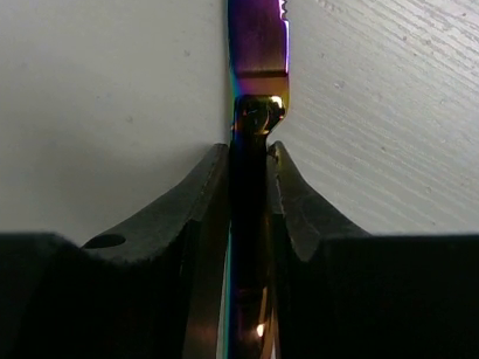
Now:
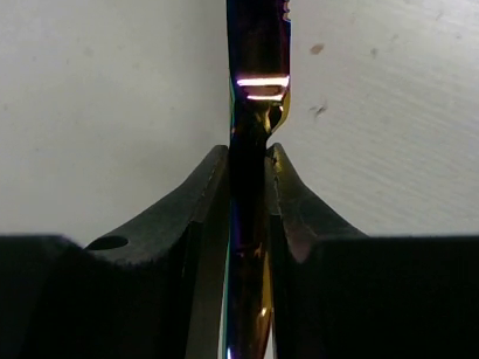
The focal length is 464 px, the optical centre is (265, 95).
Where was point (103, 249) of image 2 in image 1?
on the gripper
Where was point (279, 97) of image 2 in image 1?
moved
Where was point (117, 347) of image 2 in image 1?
on the gripper
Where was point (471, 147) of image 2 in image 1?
out of view
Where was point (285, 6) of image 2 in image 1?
moved
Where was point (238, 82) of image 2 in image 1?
moved
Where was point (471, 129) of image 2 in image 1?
out of view
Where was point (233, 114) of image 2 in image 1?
moved
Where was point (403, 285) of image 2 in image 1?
on the gripper
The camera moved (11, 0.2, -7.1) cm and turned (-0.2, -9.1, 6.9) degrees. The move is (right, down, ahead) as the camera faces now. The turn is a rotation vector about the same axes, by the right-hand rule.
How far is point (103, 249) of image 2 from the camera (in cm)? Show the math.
In image 1: it moves with the camera, so can't triangulate
Depth by eye ~ 6.9 cm
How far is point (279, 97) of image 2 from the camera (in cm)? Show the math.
In image 1: it moved, so can't triangulate
Depth by eye ~ 13.7 cm
